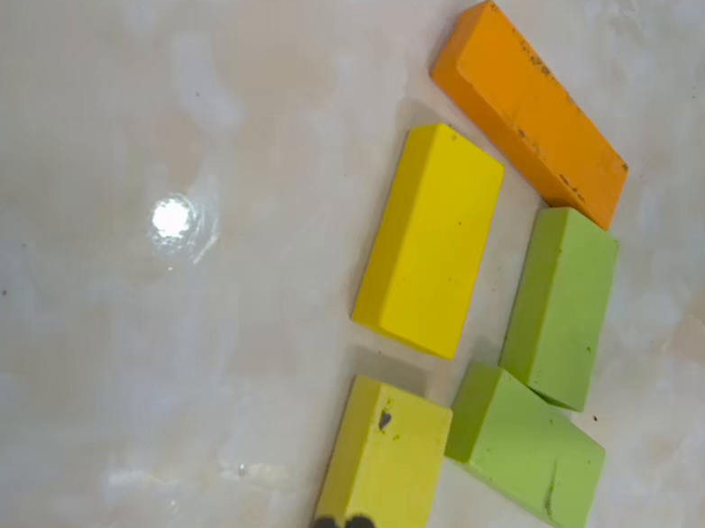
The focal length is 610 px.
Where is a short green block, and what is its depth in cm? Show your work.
Pixel: (518, 444)
Opposite edges: (498, 491), (554, 407)
Size in the image = √((554 - 498)² + (491 - 407)²) = 101 px
Real size ≈ 3.1 cm
Depth = focal length · real size / size in the image = 610 · 3.1 / 101 = 18.7 cm
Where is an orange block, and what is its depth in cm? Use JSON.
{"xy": [494, 77], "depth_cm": 19.2}
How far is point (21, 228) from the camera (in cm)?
13.3
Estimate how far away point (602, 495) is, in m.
0.23
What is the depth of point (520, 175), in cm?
21.5
